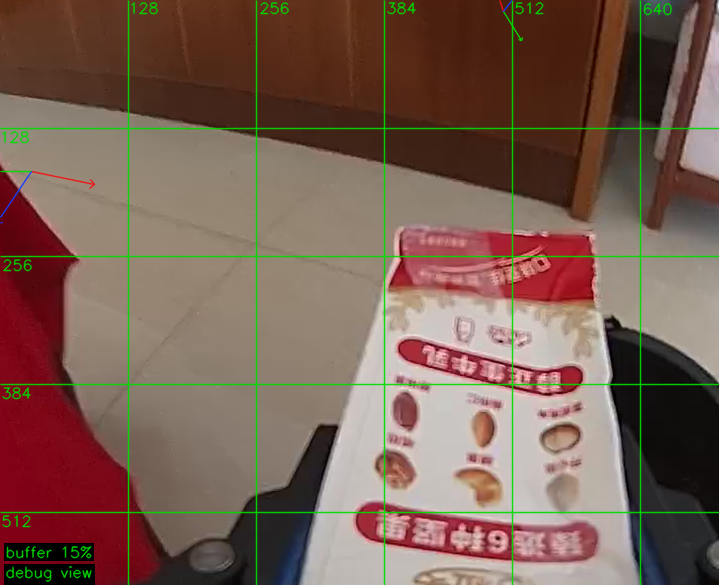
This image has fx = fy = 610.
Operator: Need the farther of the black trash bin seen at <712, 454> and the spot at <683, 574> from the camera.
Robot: the black trash bin seen at <712, 454>
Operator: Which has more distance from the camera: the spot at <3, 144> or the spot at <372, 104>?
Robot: the spot at <3, 144>
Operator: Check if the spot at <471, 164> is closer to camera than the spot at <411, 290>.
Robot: no
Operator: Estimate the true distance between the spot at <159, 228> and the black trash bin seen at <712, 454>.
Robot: 34.1 inches
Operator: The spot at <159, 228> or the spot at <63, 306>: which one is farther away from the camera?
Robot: the spot at <159, 228>
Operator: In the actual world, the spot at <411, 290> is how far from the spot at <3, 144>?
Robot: 60.0 inches
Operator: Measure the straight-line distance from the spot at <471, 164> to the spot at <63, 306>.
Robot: 25.7 inches
